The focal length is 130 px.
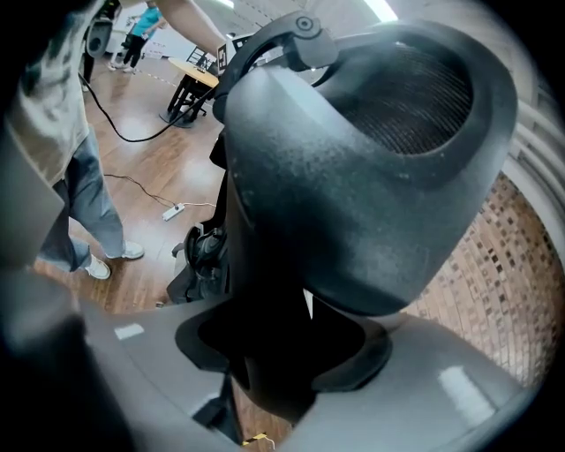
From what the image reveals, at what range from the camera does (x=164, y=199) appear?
896 mm

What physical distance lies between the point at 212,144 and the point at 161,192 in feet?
4.16

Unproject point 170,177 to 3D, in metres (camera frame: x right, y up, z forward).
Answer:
(-1.078, 0.462, 1.008)

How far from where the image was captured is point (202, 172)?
1.35 m

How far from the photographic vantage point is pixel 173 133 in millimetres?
1202

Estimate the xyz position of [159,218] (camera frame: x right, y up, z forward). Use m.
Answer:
(-0.961, 0.059, 0.808)

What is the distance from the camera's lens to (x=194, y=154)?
1.36 m

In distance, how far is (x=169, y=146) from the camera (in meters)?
1.11

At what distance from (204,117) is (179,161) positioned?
153.0 cm

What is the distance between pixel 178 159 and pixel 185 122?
95.5 cm

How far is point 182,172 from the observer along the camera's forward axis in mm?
1133

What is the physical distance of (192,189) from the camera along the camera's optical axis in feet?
3.79

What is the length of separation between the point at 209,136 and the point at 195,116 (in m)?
0.43

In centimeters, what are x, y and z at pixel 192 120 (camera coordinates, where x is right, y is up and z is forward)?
(-145.3, 167.6, 152.9)

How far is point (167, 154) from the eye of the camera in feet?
3.45

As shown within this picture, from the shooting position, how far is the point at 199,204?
116.0cm
